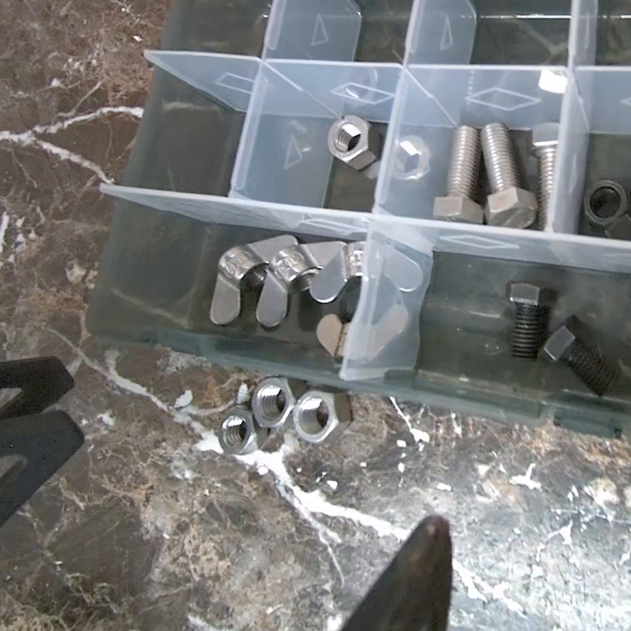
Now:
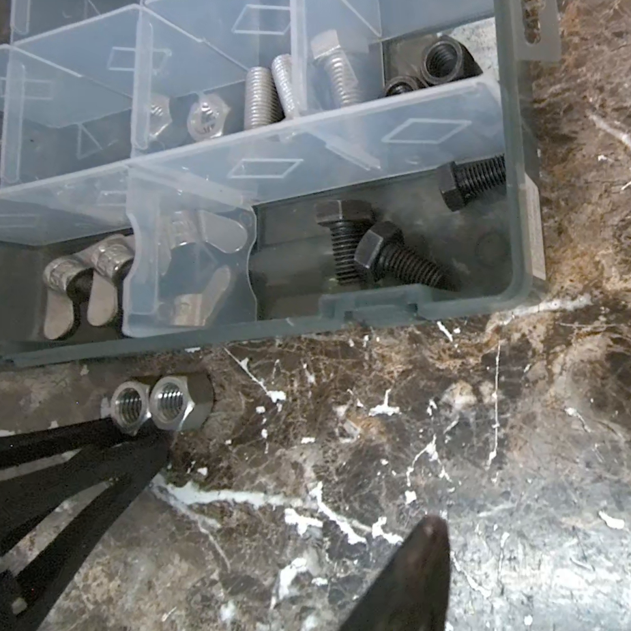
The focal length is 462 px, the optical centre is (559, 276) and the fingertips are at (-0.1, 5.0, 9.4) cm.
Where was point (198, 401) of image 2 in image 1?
[342, 419]
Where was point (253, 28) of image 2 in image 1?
[486, 101]
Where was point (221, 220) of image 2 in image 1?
[403, 259]
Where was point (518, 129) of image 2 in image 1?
out of view
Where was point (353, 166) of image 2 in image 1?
[553, 256]
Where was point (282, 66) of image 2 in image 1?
[493, 134]
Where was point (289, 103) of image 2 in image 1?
[496, 170]
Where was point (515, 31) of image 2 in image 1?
out of view
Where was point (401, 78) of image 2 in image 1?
[610, 183]
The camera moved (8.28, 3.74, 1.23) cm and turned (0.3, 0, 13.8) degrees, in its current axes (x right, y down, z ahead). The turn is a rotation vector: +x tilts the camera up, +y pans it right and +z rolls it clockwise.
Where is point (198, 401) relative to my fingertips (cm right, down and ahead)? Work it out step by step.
Same point in image 1: (342, 419)
Lens distortion: small
With the camera's turn undone = (342, 419) rotated by (-0.3, 0, -13.8) degrees = (382, 469)
Disparity in x = 382 - 198 = 184 px
Pixels from centre = 382 - 559 = -177 px
Depth = (focal length · move right - pixels from centre · move ahead) / disparity = (462 · 8.28 - (-177) · 1.23) / 184 = (3825.36 - (-217.71)) / 184 = 4043.07 / 184 = 22.0 cm
Right of the camera ≈ -17.3 cm
Down from the camera ≈ 5.6 cm
Offset = (right, down, depth) - fingertips = (-17.3, 5.6, 22.0) - (-0.1, 5.0, 9.4) = (-17.2, 0.6, 12.6) cm
If I closed now, would that point be between the fingertips? no
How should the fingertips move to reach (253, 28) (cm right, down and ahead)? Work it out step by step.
Same point in image 1: (486, 101)
Lens distortion: small
With the camera's turn undone = (486, 101) rotated by (-0.3, 0, -13.8) degrees = (447, 126)
Disparity in x = 447 - 253 = 194 px
Pixels from centre = 447 - 559 = -112 px
Depth = (focal length · move right - pixels from centre · move ahead) / disparity = (462 · 8.28 - (-112) · 1.23) / 194 = (3825.36 - (-137.76)) / 194 = 3963.12 / 194 = 20.4 cm
Right of the camera ≈ -13.5 cm
Down from the camera ≈ -10.2 cm
Offset = (right, down, depth) - fingertips = (-13.5, -10.2, 20.4) - (-0.1, 5.0, 9.4) = (-13.4, -15.2, 11.0) cm
If I closed now, would that point be between the fingertips? no
